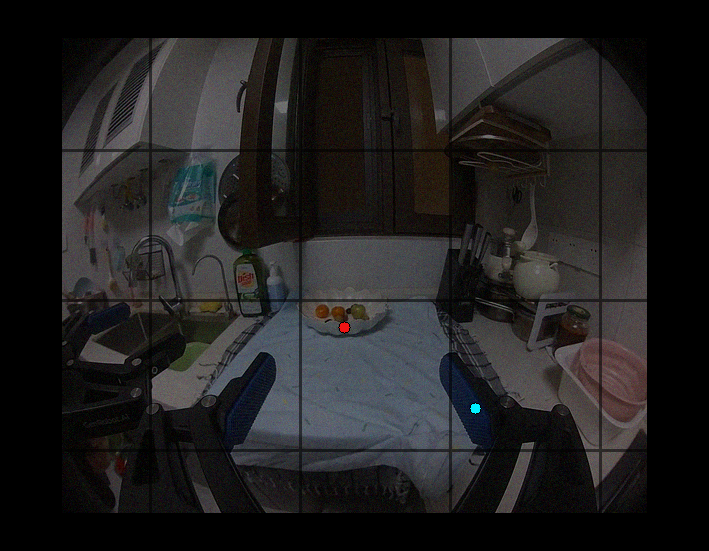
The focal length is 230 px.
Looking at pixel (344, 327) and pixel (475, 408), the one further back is pixel (344, 327).
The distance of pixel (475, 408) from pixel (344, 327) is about 52.1cm.
